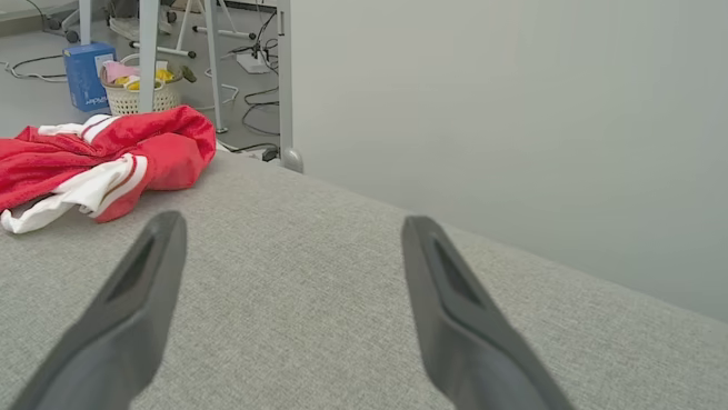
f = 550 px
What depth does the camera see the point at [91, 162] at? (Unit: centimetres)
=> 44.9 centimeters
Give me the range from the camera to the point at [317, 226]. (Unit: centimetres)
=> 40.6 centimeters
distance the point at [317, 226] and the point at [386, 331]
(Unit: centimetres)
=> 12.2 centimeters
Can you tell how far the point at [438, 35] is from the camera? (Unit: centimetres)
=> 59.9 centimeters
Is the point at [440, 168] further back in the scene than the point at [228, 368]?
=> yes
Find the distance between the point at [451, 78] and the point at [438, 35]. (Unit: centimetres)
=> 4.9 centimeters
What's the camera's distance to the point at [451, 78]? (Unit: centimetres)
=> 61.0 centimeters
